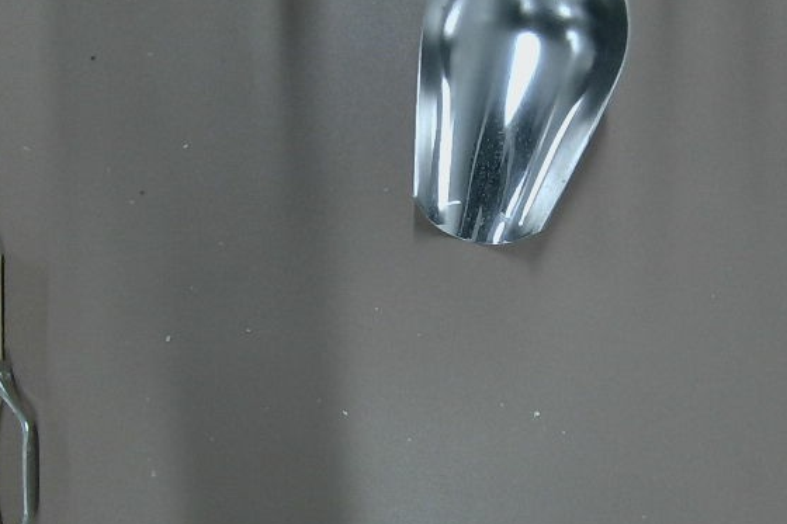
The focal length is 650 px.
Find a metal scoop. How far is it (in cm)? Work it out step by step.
Location: (519, 99)
Endpoints: (417, 102), (606, 110)
Size in the image = √((606 − 417)² + (110 − 102)²) = 189 px
Physical size ≈ 9.3 cm
Depth = focal length × physical size / size in the image = 650 × 9.3 / 189 = 32.0 cm
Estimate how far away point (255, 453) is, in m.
0.349
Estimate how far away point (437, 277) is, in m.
0.346
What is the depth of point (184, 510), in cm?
35.1
